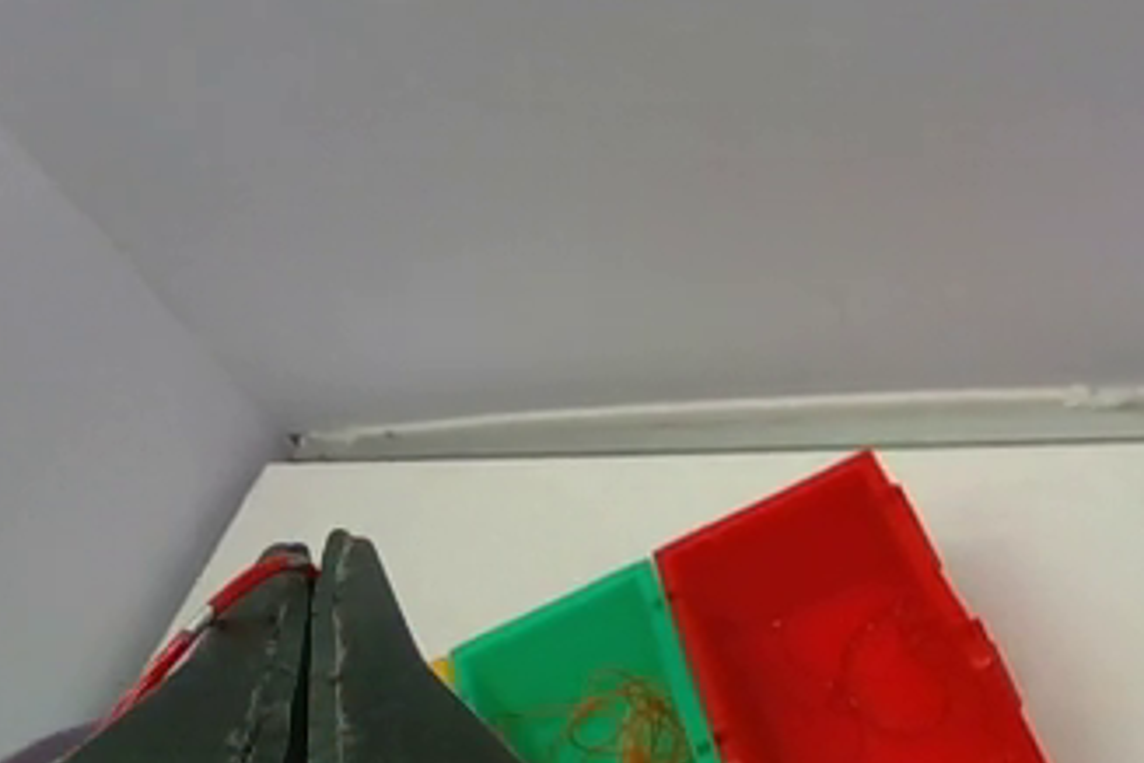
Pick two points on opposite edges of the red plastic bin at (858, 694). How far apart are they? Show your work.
Real span ≈ 11.9 cm
Edge pixels: (719, 745), (975, 623)
Apparent span = √((975 - 719)² + (745 - 623)²) = 284 px
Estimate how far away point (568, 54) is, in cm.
70.9
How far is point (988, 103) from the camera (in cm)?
62.3
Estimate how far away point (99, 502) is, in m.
1.019
